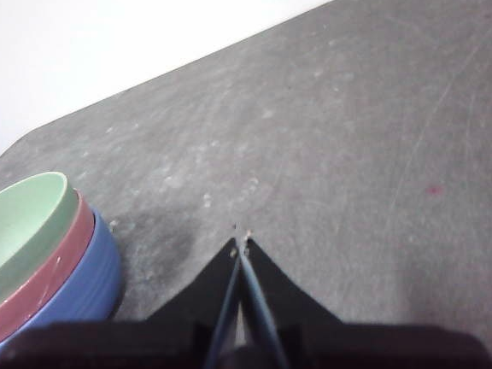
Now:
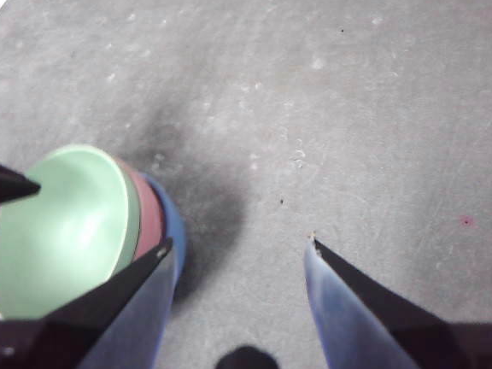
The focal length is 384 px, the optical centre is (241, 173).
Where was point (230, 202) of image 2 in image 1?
[180, 241]
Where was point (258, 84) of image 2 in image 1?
[214, 142]
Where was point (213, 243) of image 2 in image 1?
[159, 286]
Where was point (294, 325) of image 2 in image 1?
hidden
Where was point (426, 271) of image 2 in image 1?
[399, 249]
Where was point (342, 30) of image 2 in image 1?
[289, 87]
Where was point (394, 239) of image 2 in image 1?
[357, 228]
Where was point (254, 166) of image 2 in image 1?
[207, 204]
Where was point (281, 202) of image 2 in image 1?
[234, 226]
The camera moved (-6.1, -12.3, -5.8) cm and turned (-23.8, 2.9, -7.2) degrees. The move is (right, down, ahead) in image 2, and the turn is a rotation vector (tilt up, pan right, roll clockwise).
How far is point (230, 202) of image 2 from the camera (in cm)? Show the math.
Same point in image 1: (180, 241)
Lens distortion: small
Without the rotation = (180, 241) rotated by (23.8, -2.9, 7.2) degrees = (160, 69)
Parallax in y = 69 - 202 = -133 px
Pixels from centre = 69 - 173 = -104 px
Depth = (focal length × move down - pixels from centre × move ahead) / parallax = (384 × (-12.3) - (-104) × (-5.8)) / (-133) = (-4723.2 - 603.2) / (-133) = -5326.4 / (-133) = 40.0 cm
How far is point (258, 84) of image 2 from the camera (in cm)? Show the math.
Same point in image 1: (214, 142)
Lens distortion: small
Without the rotation = (214, 142) rotated by (23.8, -2.9, 7.2) degrees = (205, -40)
Parallax in y = -40 - 84 = -124 px
Pixels from centre = -40 - 173 = -213 px
Depth = (focal length × move down - pixels from centre × move ahead) / parallax = (384 × (-12.3) - (-213) × (-5.8)) / (-124) = (-4723.2 - 1235.4) / (-124) = -5958.6 / (-124) = 48.1 cm
